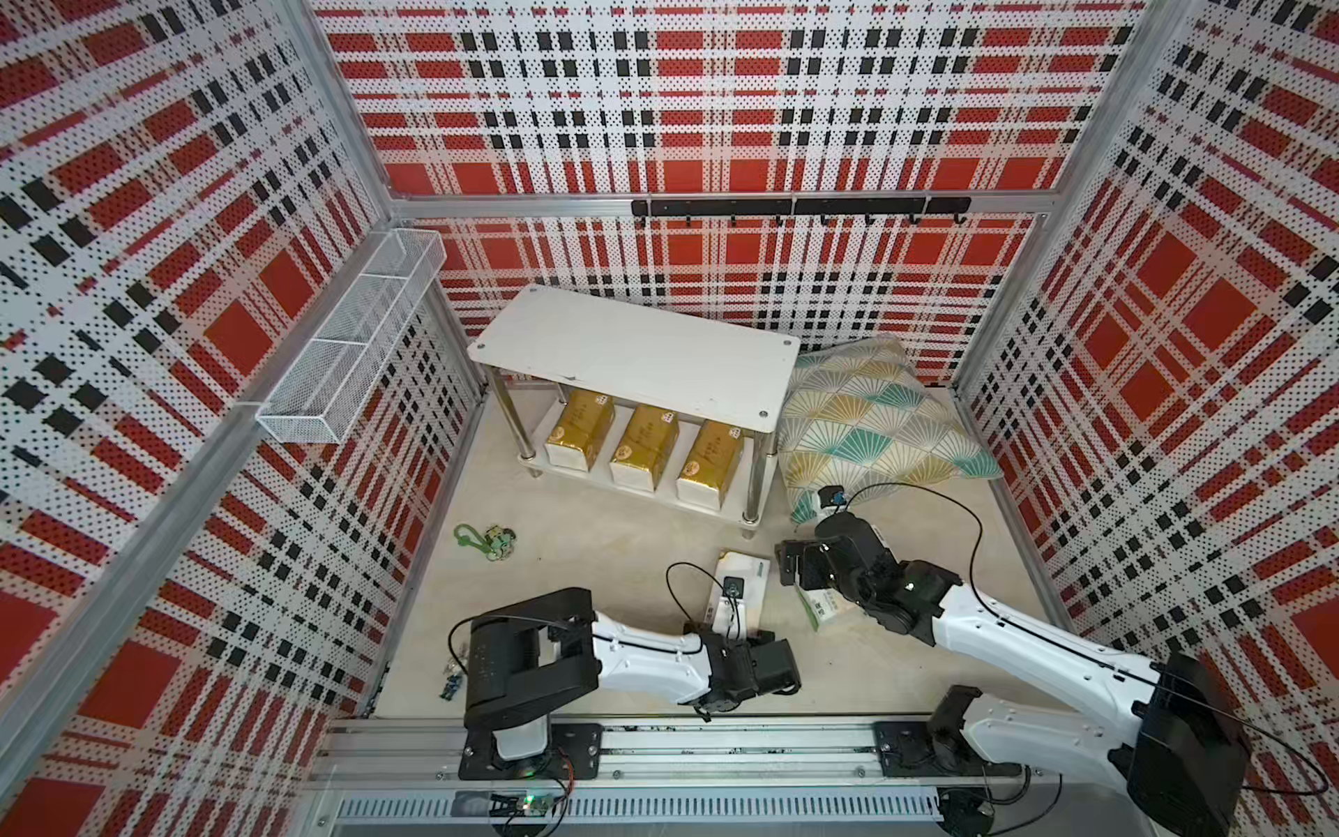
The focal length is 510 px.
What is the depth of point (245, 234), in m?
0.644
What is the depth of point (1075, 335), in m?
0.913
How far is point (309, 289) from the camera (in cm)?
75.4
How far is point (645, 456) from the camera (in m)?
0.939
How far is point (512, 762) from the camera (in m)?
0.622
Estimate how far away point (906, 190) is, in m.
0.913
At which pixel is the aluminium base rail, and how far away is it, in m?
(744, 775), 0.743 m
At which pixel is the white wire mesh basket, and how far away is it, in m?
(318, 402), 0.694 m
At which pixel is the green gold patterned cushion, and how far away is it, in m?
(859, 416), 0.953 m
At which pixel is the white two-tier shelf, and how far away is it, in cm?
(680, 411), 74.3 cm
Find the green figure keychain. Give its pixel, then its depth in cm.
(497, 543), 95.4 cm
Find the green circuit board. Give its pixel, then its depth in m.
(500, 804), 0.735 m
